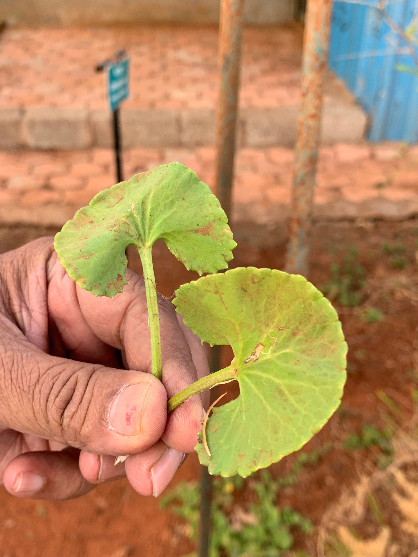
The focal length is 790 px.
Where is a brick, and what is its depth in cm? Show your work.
Position in the image: (56, 129)
Edges: (23, 127), (90, 130)
Size in pixels = √((90 - 23)² + (130 - 127)²) = 67 px
Real size ≈ 30.9 cm
Distance = focal length × real size / size in pixels = 790 × 30.9 / 67 = 364.3 cm
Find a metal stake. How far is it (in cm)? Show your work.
Position in the image: (117, 144)
Edges: (116, 109), (118, 183)
Size in pixels = √((118 - 116)² + (183 - 109)²) = 74 px
Real size ≈ 20.6 cm
Distance = focal length × real size / size in pixels = 790 × 20.6 / 74 = 219.9 cm
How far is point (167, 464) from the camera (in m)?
1.089
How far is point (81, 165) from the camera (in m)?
3.514
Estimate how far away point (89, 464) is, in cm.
119.0
